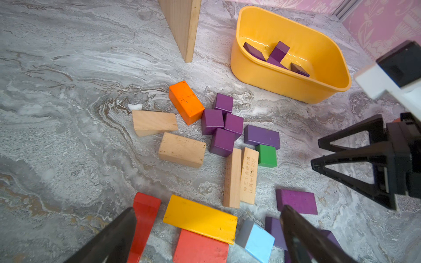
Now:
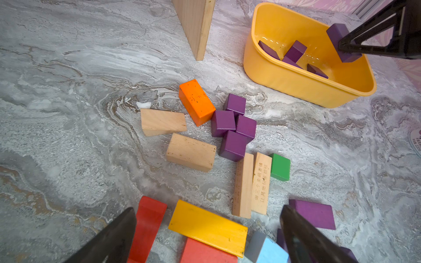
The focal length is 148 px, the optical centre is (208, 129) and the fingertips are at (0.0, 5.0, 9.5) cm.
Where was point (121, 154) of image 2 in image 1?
[114, 155]
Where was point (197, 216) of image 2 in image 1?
[190, 209]
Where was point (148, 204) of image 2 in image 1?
[143, 200]
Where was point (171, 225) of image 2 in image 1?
[165, 218]
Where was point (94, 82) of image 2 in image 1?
[85, 85]
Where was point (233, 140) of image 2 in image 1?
[222, 137]
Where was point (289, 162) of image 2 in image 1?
[276, 156]
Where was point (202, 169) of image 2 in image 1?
[194, 165]
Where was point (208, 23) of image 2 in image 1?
[195, 27]
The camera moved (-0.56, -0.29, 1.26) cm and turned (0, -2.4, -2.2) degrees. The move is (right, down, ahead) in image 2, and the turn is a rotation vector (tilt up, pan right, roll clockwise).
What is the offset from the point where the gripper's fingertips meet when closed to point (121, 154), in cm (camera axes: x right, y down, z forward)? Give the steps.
Same point in image 1: (114, 155)
Lens distortion: small
Corrected for the turn = (114, 155) rotated by (0, 2.4, 2.2) degrees = (122, 151)
Parallax in y = 151 − 154 = -3 px, too small to triangulate
Depth ≈ 19.4 cm
Right of the camera = (x − centre x) × depth ÷ focal length = (121 − 208) × 19.4 ÷ 148 = -11.4 cm
Down from the camera = (y − centre y) × depth ÷ focal length = (154 − 129) × 19.4 ÷ 148 = 3.3 cm
Offset = (right, down, depth) − fingertips = (-11.4, 3.3, 19.4) − (0.0, 5.0, 9.5) = (-11.4, -1.7, 9.9) cm
Between the fingers? no
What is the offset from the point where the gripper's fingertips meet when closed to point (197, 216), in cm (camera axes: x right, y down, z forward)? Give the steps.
Same point in image 1: (190, 209)
Lens distortion: small
Corrected for the turn = (190, 209) rotated by (0, 2.4, 2.2) degrees = (193, 208)
Parallax in y = 208 − 216 = -8 px, too small to triangulate
Depth ≈ 17.1 cm
Right of the camera ≈ -1.3 cm
Down from the camera ≈ 9.5 cm
Offset = (right, down, depth) − fingertips = (-1.3, 9.5, 17.1) − (0.0, 5.0, 9.5) = (-1.3, 4.5, 7.6) cm
Between the fingers? no
